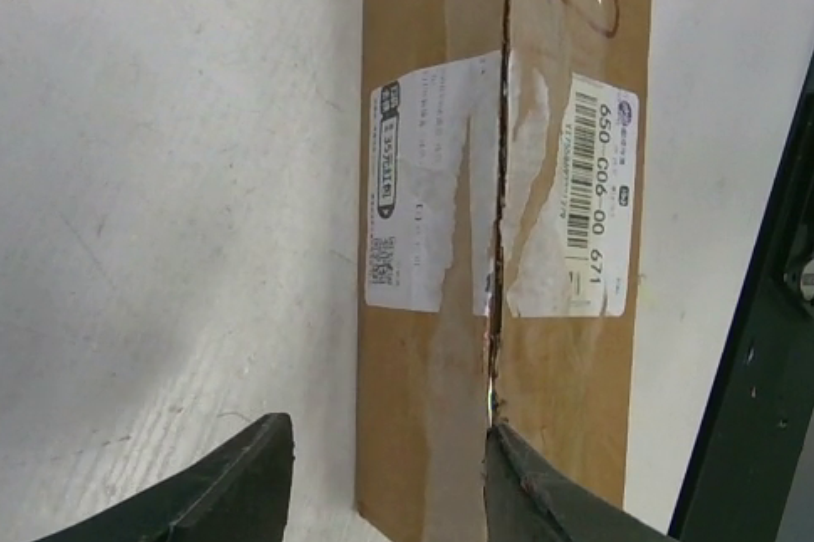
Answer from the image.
**Question:** Find the box and give the pixel.
**Answer:** column 504, row 235

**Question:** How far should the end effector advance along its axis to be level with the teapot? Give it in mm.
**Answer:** I can't see the teapot here.

